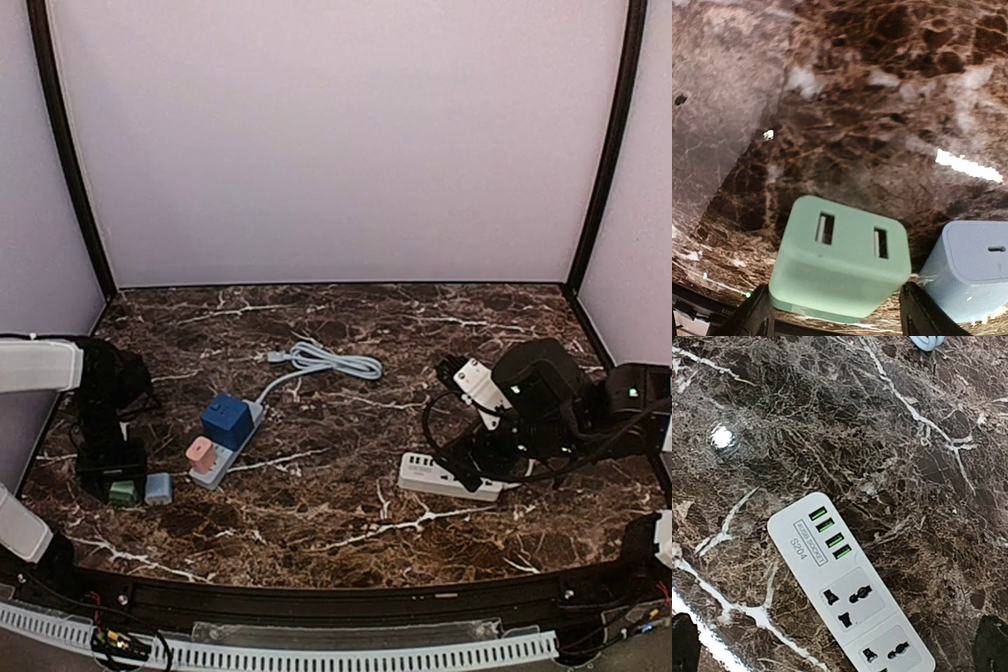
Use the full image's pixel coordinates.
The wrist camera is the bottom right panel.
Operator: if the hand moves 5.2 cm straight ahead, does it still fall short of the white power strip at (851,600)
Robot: Yes.
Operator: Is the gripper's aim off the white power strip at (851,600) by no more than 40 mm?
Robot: No.
